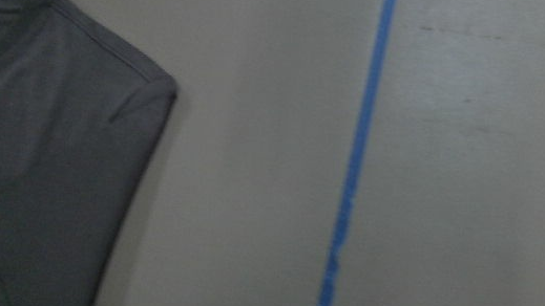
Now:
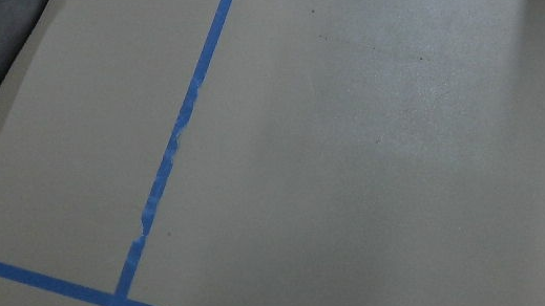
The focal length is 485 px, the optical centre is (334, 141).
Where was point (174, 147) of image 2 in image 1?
[334, 267]
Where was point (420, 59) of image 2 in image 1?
out of view
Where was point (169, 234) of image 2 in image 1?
out of view
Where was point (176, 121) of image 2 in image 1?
[332, 237]
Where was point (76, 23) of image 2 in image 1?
[206, 131]
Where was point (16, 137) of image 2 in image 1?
[156, 266]
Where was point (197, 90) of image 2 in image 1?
[351, 201]
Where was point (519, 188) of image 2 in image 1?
out of view
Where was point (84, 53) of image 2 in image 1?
[220, 165]
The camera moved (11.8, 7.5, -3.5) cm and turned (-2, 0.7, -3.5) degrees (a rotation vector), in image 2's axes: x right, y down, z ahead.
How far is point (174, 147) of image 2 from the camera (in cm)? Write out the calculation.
Same point in image 1: (334, 267)
Lens distortion: small
Corrected for the turn = (334, 267) rotated by (2, -0.7, 3.5) degrees = (321, 249)
Disparity in x = 321 − 174 = 147 px
Pixels from centre = 321 − 334 = -13 px
Depth = (focal length × move right − pixels from centre × move ahead) ÷ disparity = (485 × 11.8 − (-13) × (-3.5)) ÷ 147 = (5723 − 45.5) ÷ 147 = 5677.5 ÷ 147 = 38.6 cm
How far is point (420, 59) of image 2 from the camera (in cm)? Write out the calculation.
Same point in image 1: out of view, so can't triangulate
Estimated depth ≈ 40.4 cm
